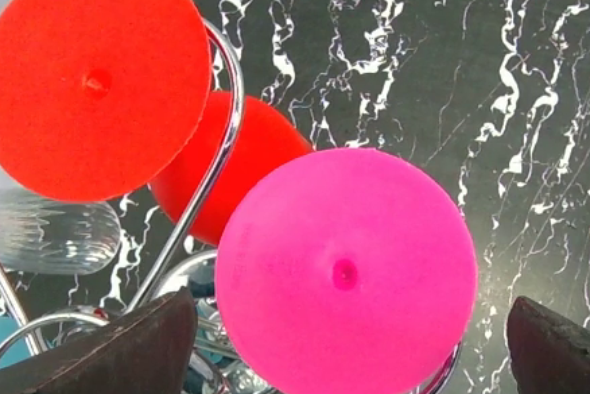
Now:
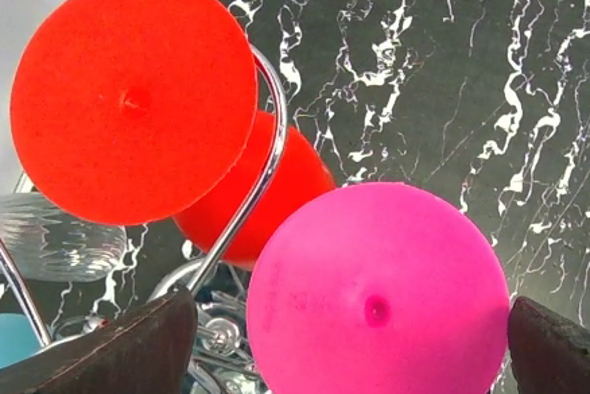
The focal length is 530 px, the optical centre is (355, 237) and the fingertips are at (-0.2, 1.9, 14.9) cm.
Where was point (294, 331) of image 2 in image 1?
[262, 296]
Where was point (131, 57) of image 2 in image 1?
[91, 38]
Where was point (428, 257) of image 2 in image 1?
[398, 222]
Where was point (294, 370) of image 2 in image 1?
[262, 337]
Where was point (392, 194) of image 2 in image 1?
[362, 160]
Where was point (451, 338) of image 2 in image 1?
[420, 301]
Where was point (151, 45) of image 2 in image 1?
[110, 25]
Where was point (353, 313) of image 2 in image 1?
[321, 277]
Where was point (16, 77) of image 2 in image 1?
out of view
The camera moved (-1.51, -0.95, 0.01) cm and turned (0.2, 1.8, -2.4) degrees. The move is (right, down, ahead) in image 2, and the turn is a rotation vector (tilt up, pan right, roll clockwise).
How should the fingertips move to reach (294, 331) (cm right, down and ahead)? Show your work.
Match in image 1: (262, 296)
Lens distortion: small
Without the rotation = (262, 296) rotated by (-0.2, -1.8, 2.4) degrees = (242, 294)
Shift in x = 242 - 294 = -52 px
Pixels from centre = 242 - 355 = -113 px
Depth = (focal length * move right - pixels from centre * move ahead) / shift = (530 * (-1.51) - (-113) * 0.01) / (-52) = (-800.3 - (-1.13)) / (-52) = -799.17 / (-52) = 15.4 cm
Right of the camera = (x - centre x) * depth / focal length = (294 - 355) * 15.4 / 530 = -1.8 cm
Down from the camera = (y - centre y) * depth / focal length = (331 - 237) * 15.4 / 530 = 2.7 cm
Offset = (right, down, depth) - fingertips = (-1.8, 2.7, 15.4) - (-0.2, 1.9, 14.9) = (-1.6, 0.8, 0.5) cm
Would the fingertips close on that exact spot? yes
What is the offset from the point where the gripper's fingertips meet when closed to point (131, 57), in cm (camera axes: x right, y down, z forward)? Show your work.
Match in image 1: (91, 38)
Lens distortion: small
Without the rotation = (91, 38) rotated by (-0.2, -1.8, 2.4) degrees = (79, 26)
Shift in x = 79 - 131 = -52 px
Pixels from centre = 79 - 355 = -276 px
Depth = (focal length * move right - pixels from centre * move ahead) / shift = (530 * (-1.51) - (-276) * 0.01) / (-52) = (-800.3 - (-2.76)) / (-52) = -797.54 / (-52) = 15.3 cm
Right of the camera = (x - centre x) * depth / focal length = (131 - 355) * 15.3 / 530 = -6.5 cm
Down from the camera = (y - centre y) * depth / focal length = (57 - 237) * 15.3 / 530 = -5.2 cm
Offset = (right, down, depth) - fingertips = (-6.5, -5.2, 15.3) - (-0.2, 1.9, 14.9) = (-6.3, -7.1, 0.4) cm
Would the fingertips close on that exact spot? no
